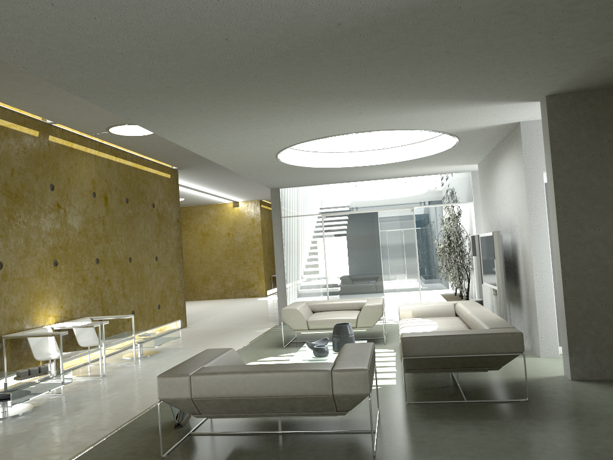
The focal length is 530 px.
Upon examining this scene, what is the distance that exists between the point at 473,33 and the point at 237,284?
1534cm

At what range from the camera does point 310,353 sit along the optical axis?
20.0ft

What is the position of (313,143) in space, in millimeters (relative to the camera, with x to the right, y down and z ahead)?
(111, -1283, 7875)

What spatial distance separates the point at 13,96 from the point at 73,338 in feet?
10.7

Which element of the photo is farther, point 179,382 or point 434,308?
point 434,308

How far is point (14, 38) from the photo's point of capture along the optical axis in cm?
306

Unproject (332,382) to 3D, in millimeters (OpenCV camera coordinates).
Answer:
(171, 1003, 3496)

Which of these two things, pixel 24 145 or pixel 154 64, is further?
pixel 24 145

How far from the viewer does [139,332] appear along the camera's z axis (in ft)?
27.2

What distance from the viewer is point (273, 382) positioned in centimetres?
355

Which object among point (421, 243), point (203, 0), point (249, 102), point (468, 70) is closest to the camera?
point (203, 0)

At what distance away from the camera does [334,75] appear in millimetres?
4095

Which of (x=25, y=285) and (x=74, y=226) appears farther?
(x=74, y=226)

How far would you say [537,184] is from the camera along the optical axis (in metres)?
6.06

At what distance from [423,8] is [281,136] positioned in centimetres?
318

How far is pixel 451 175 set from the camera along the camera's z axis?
1010 centimetres

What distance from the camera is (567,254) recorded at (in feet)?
16.4

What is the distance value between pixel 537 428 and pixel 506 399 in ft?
2.46

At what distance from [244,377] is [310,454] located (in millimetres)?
681

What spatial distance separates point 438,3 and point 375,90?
1564 millimetres

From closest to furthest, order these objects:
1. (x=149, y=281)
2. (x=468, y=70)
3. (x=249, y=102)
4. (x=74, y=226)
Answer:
(x=468, y=70), (x=249, y=102), (x=74, y=226), (x=149, y=281)

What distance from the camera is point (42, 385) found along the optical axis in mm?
5108

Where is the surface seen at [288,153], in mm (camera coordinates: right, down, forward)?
(-261, -1128, 7845)
